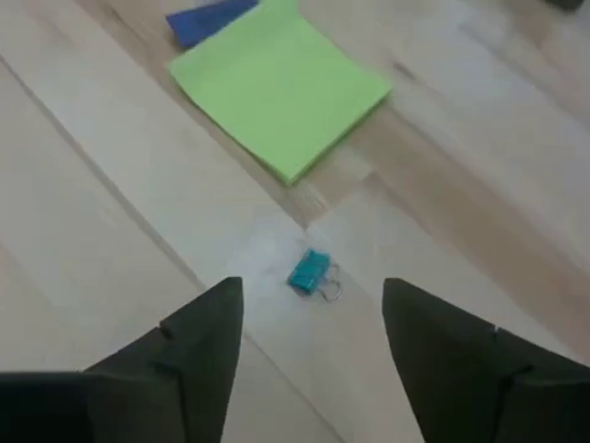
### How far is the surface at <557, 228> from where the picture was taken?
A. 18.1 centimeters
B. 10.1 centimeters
A

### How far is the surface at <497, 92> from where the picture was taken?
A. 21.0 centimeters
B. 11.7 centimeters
A

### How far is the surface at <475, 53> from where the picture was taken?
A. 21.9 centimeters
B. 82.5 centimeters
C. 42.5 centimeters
A

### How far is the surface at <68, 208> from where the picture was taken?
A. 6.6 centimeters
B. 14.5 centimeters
B

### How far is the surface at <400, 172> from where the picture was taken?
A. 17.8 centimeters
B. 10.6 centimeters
A

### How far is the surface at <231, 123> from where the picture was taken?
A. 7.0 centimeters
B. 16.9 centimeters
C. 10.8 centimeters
B

